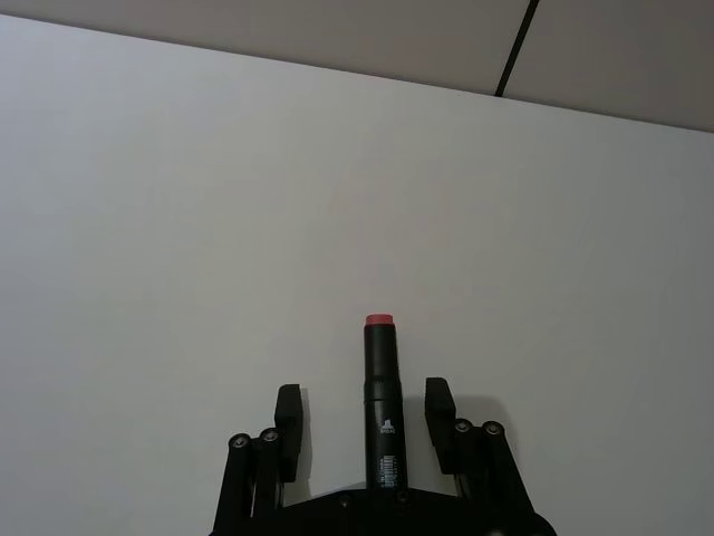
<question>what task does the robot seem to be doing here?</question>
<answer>It looks like the gripper is lining up to grasp a marker lying on a white surface.</answer>
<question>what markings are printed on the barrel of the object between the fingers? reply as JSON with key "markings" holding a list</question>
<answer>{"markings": ["white logo", "barcode"]}</answer>
<question>Which is at less depth: the surface at <427, 121> or the red-capped pen at <380, 374>? Reply in plain English.</question>
<answer>Comparing how far the surface at <427, 121> and the red-capped pen at <380, 374> are from the camera, the nearer is the red-capped pen at <380, 374>.</answer>
<question>What is the distance between the camera and the surface at <658, 453>? Reply in plain English.</question>
<answer>The z-distance from the camera to the surface at <658, 453> is 19.4 cm.</answer>
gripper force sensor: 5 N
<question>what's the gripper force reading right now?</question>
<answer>The gripper force sensor reads 5 N.</answer>
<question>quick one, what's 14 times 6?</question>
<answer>14 times 6 is 84.</answer>
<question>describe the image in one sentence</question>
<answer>A black two-fingered gripper is open around a black marker with a red end on a plain white surface, with a grey-beige area crossed by a dark line beyond its far edge.</answer>
